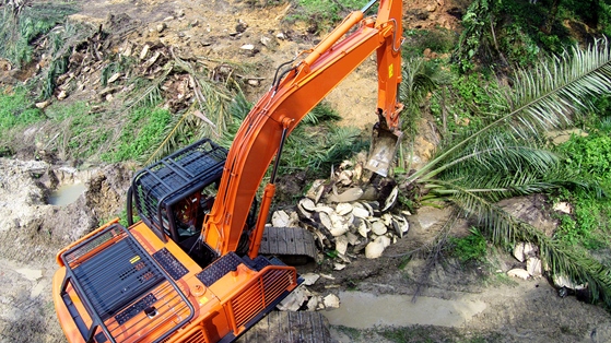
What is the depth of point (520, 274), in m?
7.363
